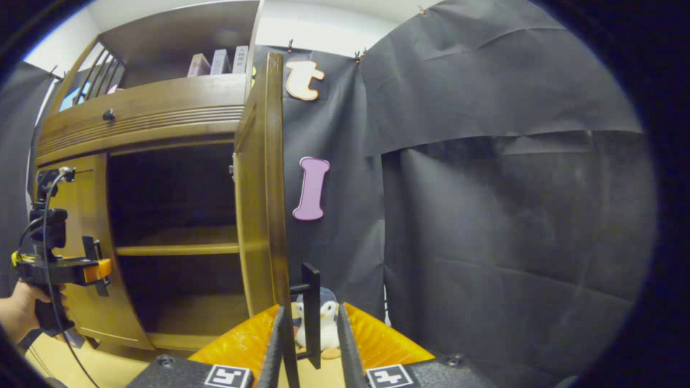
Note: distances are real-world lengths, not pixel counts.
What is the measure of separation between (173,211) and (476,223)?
0.906 m

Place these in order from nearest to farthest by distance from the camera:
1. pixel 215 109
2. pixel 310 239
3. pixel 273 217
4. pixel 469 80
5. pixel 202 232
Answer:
pixel 273 217 < pixel 215 109 < pixel 202 232 < pixel 469 80 < pixel 310 239

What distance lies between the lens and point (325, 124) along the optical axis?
108.1 cm

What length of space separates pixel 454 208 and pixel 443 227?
0.076m

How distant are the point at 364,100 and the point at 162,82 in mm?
1032

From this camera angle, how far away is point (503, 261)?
49.4cm

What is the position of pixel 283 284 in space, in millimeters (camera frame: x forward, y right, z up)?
(129, -37, -62)

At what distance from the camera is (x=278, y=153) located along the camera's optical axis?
0.129 metres

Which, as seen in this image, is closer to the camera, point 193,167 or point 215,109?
point 215,109

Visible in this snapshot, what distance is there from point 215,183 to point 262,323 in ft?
2.155

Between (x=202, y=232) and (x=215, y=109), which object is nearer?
(x=215, y=109)

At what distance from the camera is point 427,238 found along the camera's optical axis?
71.7 centimetres

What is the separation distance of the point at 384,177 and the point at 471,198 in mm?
477

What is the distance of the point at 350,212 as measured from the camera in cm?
111.0

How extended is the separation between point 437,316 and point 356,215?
2.113ft

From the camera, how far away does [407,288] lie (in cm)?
86.8

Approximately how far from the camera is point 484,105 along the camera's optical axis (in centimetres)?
54.9

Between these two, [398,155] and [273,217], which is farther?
[398,155]

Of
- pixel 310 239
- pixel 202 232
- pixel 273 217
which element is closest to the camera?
pixel 273 217

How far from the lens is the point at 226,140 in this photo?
0.369 meters

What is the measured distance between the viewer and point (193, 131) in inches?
12.91

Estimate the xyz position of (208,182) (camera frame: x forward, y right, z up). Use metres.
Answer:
(0.632, -0.417, 0.051)

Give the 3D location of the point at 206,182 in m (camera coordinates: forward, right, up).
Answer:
(0.629, -0.424, 0.052)
